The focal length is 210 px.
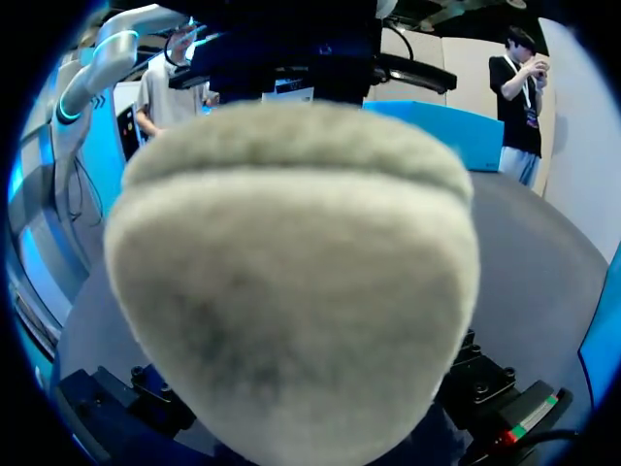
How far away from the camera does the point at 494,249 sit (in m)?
0.163

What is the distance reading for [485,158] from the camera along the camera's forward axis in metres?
0.357

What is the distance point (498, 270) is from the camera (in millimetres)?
141

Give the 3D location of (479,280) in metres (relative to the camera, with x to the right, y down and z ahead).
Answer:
(0.135, 0.036, 0.138)

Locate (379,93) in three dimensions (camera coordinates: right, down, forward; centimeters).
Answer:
(55.5, -145.2, 161.9)

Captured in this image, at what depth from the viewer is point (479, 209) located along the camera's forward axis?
9.11 inches

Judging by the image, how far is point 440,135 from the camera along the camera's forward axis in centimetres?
32.4

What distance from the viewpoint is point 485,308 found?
11.5cm

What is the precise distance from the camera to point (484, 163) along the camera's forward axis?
1.196 feet

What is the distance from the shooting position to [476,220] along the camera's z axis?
0.683 ft

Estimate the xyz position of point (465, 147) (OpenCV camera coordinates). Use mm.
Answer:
(310, -202, 339)

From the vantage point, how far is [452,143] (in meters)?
0.333

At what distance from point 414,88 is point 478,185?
6.582 ft
